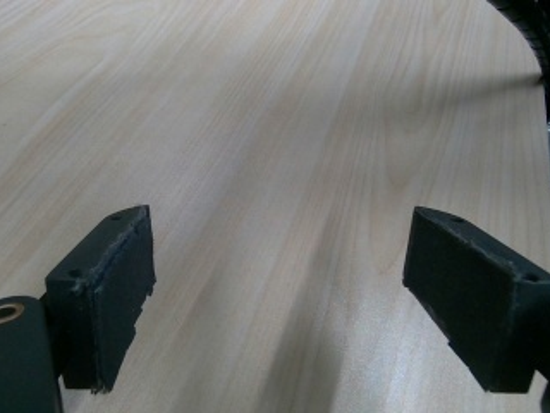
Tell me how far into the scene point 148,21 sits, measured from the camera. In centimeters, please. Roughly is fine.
~21 centimeters
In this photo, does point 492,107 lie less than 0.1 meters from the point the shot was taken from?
No
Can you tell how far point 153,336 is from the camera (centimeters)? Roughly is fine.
~12 centimeters
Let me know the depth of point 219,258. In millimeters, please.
~139 millimeters
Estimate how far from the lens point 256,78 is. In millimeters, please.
~198 millimeters
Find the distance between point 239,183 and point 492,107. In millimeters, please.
~149 millimeters
